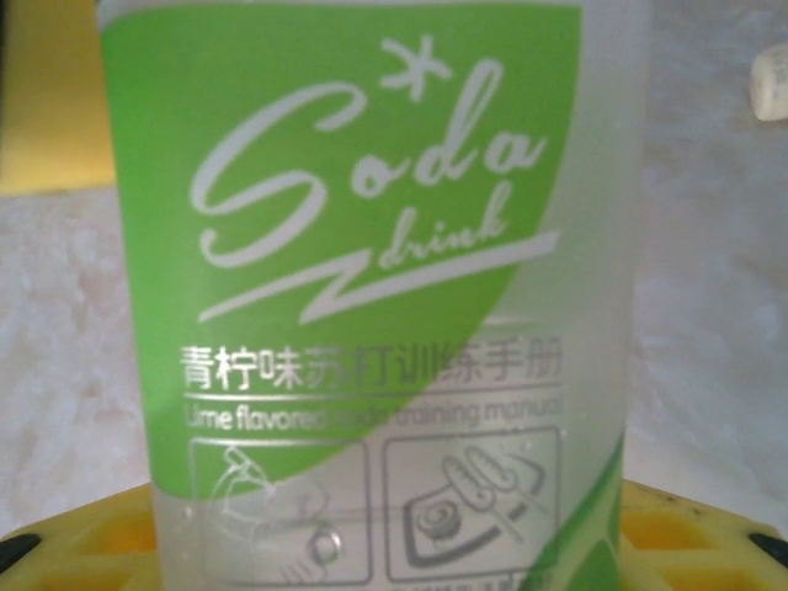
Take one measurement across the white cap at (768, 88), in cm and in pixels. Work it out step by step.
Physical span ~ 3.2 cm
Edges: (768, 48), (768, 120)
Apparent span = 120 - 48 = 72 px
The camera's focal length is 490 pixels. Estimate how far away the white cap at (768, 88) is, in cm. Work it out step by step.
Distance = focal length * physical span / apparent span = 490 * 3.2 / 72 = 21.8 cm
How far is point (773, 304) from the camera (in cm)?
20.1
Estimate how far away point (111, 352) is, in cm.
31.8
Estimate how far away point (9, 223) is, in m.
0.425
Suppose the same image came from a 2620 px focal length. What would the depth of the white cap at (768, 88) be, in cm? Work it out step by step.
Distance = focal length * physical span / apparent span = 2620 * 3.2 / 72 = 116.4 cm
